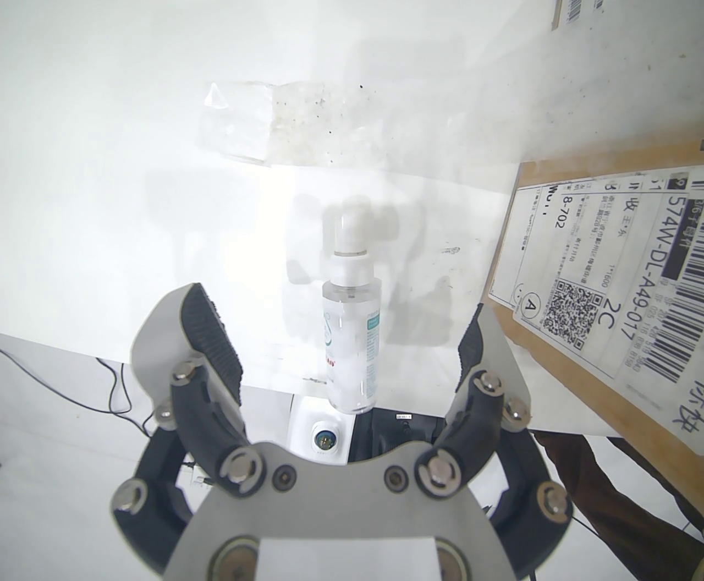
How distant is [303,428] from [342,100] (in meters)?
0.624

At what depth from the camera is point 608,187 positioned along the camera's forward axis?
10.5 cm

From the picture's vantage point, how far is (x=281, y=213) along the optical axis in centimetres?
17.9

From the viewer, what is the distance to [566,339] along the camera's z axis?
0.120 m

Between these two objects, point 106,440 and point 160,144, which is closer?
point 160,144

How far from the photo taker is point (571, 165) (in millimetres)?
127

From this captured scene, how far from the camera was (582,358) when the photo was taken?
0.111 meters

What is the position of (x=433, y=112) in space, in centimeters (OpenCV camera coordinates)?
(5.7, -11.1, 15.8)

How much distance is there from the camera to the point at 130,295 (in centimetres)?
19.9

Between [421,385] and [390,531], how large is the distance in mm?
192

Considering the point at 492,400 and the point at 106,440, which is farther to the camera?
the point at 106,440

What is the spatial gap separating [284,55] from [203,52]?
49 millimetres

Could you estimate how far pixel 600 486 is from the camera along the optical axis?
67.1 cm

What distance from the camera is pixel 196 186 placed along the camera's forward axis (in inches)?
6.80

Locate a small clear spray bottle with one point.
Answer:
(352, 341)

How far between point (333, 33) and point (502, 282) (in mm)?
185

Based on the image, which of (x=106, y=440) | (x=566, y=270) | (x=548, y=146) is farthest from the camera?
(x=106, y=440)

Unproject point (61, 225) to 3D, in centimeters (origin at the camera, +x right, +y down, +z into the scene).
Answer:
(-20.8, -5.0, 18.0)
